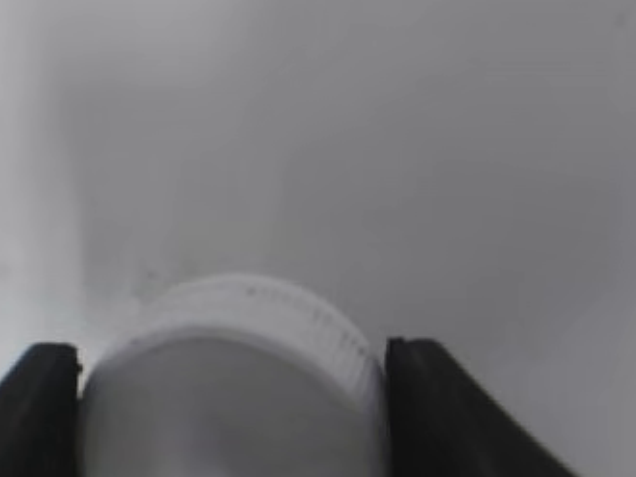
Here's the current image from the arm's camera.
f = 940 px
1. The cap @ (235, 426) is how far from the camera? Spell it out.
One hundred twelve millimetres
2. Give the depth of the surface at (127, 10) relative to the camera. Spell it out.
One hundred twenty-four millimetres
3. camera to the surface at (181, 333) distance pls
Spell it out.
One hundred ten millimetres
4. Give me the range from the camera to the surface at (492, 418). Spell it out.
Ninety-eight millimetres
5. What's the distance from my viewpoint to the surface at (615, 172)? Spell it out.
One hundred thirty millimetres
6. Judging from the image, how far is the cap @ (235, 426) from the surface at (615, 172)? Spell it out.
Sixty-one millimetres
